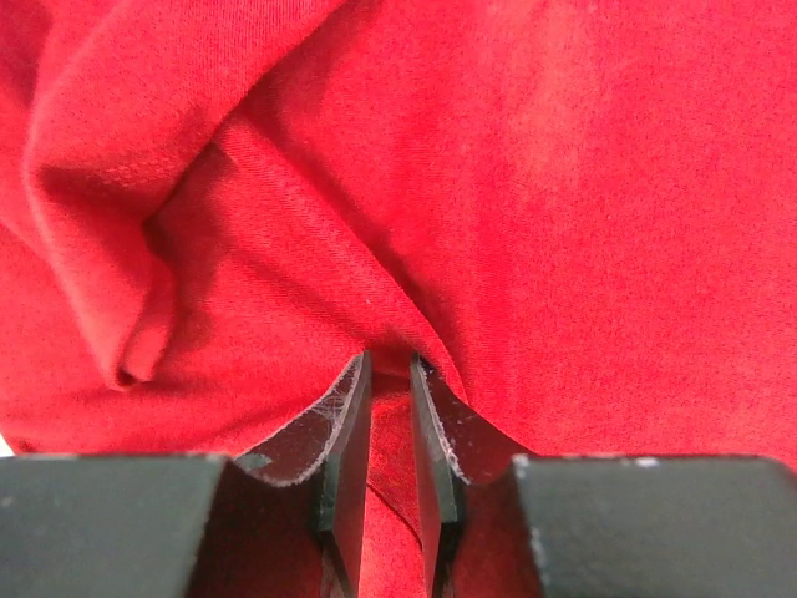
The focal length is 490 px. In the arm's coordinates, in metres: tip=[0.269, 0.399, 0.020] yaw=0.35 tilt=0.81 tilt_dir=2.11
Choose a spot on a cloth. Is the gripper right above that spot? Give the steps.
Cloth: pixel (536, 193)
Spot straight below the gripper: (393, 364)
Offset right in the image ≈ 0.042 m
Offset up in the image ≈ 0.052 m
Image right, in the arm's axes = (cos(yaw), sin(yaw)) = (cos(0.35), sin(0.35)) = (0.939, 0.343)
Image up, in the arm's axes = (-sin(yaw), cos(yaw)) = (-0.343, 0.939)
Move = offset right · image right + offset up · image up = 0.042 · (0.939, 0.343) + 0.052 · (-0.343, 0.939) = (0.022, 0.063) m
Goal = tip + move = (0.269, 0.399) + (0.022, 0.063) = (0.291, 0.462) m
Length of the move = √(0.022² + 0.063²) = 0.067 m
Lined up (within 0.02 m)? 0.067 ≥ 0.02, so no
